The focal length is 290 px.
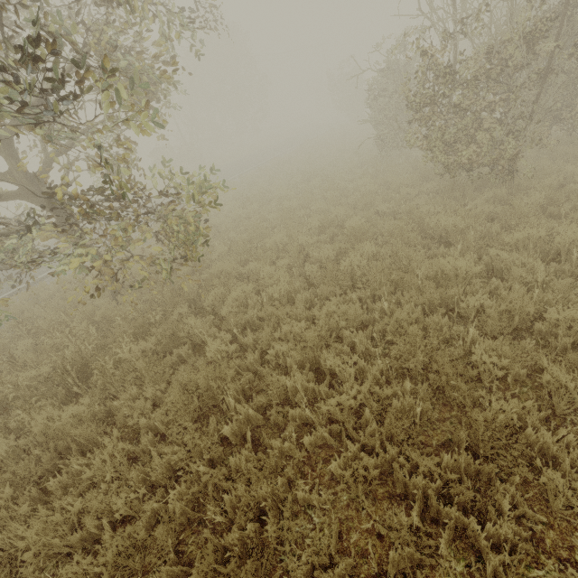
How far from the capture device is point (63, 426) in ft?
13.9

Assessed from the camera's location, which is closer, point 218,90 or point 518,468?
point 518,468

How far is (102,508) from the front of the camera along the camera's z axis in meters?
3.24

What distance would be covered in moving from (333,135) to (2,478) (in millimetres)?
28245

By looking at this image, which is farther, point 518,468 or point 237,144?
point 237,144

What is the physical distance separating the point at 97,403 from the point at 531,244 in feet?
25.8

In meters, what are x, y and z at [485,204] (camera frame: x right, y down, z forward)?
(4.71, -2.02, 6.93)

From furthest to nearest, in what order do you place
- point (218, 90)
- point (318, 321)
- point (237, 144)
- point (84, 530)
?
1. point (237, 144)
2. point (218, 90)
3. point (318, 321)
4. point (84, 530)

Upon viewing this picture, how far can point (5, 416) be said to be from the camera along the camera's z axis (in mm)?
5348

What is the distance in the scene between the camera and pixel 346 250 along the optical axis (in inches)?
298

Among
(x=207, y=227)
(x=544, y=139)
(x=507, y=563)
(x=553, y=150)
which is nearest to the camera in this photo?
(x=507, y=563)

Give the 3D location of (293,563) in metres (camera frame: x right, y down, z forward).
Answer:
(0.04, 2.36, 2.48)

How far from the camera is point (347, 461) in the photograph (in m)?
3.12

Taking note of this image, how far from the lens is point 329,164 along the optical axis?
621 inches

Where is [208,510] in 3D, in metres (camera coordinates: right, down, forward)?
(-0.87, 2.39, 3.11)

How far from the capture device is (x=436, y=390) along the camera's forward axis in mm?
3711

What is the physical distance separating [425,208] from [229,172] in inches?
761

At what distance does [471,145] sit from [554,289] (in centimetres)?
435

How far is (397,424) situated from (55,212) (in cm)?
802

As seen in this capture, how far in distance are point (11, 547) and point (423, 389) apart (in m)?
5.09

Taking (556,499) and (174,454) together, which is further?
(174,454)
